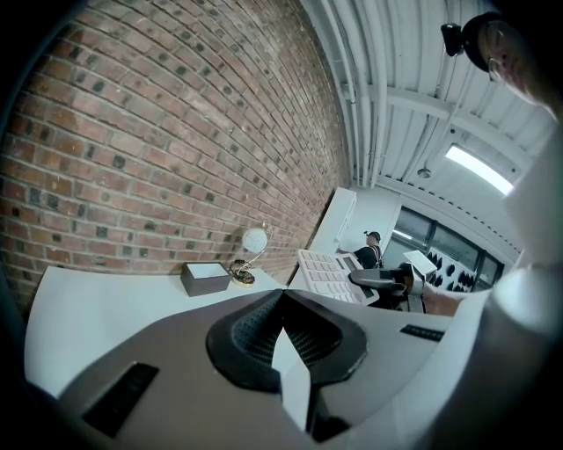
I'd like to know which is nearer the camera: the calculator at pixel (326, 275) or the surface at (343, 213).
Should be the calculator at pixel (326, 275).

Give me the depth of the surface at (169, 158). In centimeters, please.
I'd estimate 34.4 cm.

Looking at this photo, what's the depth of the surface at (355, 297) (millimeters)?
I'd say 185 mm.

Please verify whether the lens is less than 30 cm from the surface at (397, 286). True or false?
True.

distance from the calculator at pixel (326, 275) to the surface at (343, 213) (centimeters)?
Just about 155.6 cm.

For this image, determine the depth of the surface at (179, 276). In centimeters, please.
It's roughly 51.5 cm from the lens.

